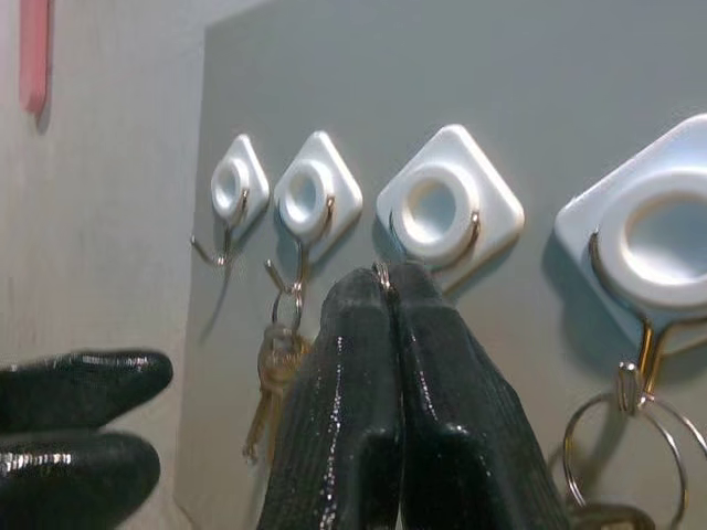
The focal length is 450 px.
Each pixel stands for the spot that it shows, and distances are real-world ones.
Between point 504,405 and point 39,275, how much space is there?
666mm

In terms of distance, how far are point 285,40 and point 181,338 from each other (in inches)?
7.18

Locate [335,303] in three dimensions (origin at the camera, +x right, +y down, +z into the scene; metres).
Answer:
(-0.003, 0.008, 0.080)

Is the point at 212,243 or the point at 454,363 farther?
the point at 212,243

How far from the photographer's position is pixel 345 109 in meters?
0.17

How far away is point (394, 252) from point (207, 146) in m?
0.15

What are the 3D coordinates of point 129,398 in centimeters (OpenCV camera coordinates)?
(-8.4, 5.3, 17.1)

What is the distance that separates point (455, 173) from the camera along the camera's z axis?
0.13 m

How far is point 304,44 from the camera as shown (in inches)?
7.27

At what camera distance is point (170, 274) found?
291mm

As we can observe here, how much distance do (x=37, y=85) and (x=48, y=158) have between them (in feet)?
0.26

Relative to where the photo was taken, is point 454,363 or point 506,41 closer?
point 454,363

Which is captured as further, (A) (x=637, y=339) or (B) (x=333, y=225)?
(B) (x=333, y=225)

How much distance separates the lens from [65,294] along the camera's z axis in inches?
19.20

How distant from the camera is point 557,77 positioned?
0.371 ft

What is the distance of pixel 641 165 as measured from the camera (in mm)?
97

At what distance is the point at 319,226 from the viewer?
17.5 centimetres
